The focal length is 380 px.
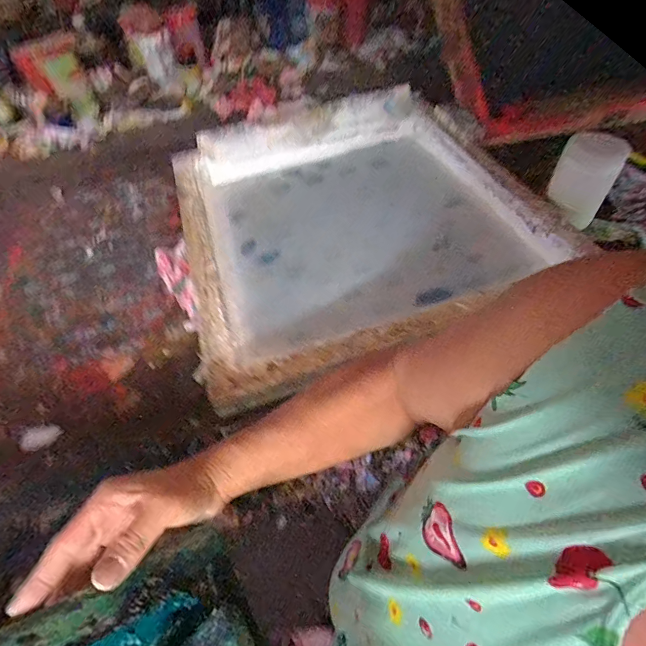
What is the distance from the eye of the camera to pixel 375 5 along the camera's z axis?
1118 millimetres

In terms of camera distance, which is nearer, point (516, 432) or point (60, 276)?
point (516, 432)

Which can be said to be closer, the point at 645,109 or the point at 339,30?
the point at 645,109

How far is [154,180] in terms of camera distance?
0.926 m

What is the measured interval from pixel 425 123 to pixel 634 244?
0.514 metres

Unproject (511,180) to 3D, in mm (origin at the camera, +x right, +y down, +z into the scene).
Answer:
(369, -280, 745)

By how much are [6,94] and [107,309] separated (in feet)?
3.071

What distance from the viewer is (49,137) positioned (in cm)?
108.5

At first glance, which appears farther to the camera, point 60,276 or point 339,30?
point 339,30

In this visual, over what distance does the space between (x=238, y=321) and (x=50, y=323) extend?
1.247 ft

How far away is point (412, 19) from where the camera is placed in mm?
1032

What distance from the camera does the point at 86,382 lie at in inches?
24.83

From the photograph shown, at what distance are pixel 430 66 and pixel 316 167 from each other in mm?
423

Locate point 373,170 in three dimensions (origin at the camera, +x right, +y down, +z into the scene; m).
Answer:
(0.111, -0.336, 0.838)

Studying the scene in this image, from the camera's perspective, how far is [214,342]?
0.560 m

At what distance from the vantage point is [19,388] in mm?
640

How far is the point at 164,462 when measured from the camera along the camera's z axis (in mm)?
559

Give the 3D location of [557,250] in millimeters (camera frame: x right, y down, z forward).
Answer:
(402, -125, 651)

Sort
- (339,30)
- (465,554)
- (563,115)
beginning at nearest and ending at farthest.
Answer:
1. (465,554)
2. (563,115)
3. (339,30)

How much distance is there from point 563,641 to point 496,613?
0.042 meters

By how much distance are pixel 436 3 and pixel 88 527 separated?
1140 millimetres

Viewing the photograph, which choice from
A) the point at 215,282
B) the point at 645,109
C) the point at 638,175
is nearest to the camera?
the point at 215,282

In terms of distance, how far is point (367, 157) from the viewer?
2.802ft
